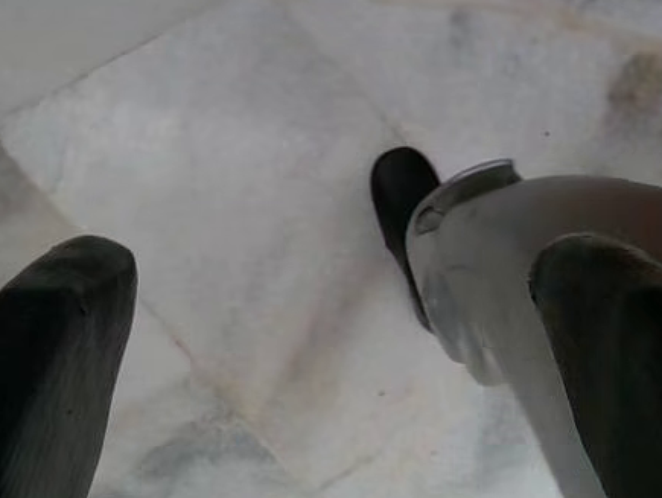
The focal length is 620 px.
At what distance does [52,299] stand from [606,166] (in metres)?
0.63

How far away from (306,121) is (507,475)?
417 mm

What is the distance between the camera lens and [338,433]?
655mm

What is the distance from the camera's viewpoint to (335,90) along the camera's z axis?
2.005 feet

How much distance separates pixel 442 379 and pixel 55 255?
0.59m

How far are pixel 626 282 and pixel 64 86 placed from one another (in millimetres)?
641

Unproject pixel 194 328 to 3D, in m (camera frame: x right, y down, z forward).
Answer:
(-0.143, 0.082, 0.645)

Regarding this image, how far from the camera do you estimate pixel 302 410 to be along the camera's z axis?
2.142 feet

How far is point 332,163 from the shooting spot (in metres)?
0.62

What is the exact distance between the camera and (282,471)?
0.66 metres

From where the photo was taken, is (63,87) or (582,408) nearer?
(582,408)

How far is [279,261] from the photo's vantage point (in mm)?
633

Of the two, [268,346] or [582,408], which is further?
[268,346]

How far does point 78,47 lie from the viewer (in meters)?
0.61

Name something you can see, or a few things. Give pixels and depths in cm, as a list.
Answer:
- marble floor (180, 166): 62.4 cm

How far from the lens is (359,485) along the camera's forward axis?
66.2 centimetres

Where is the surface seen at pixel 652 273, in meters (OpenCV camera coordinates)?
(0.043, 0.003, 0.086)
